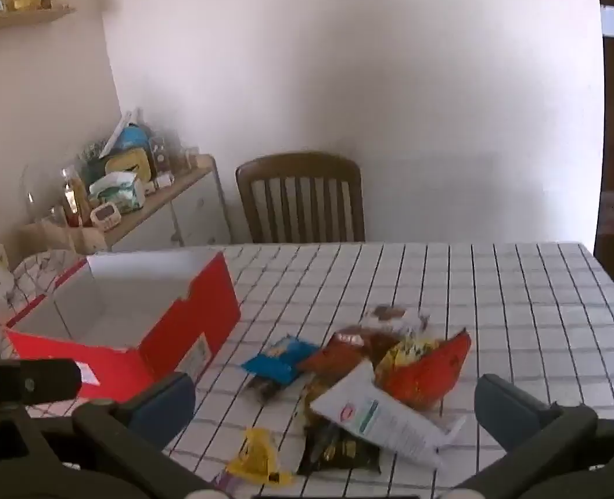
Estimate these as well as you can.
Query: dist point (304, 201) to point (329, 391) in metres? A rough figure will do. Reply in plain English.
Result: About 1.05 metres, straight-line.
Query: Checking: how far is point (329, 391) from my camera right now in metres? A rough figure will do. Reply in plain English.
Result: Somewhere near 0.37 metres.
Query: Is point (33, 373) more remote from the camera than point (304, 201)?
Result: no
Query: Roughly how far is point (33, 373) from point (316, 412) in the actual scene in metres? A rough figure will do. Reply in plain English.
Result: About 0.26 metres, straight-line.
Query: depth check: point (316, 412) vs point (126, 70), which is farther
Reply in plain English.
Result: Point (126, 70).
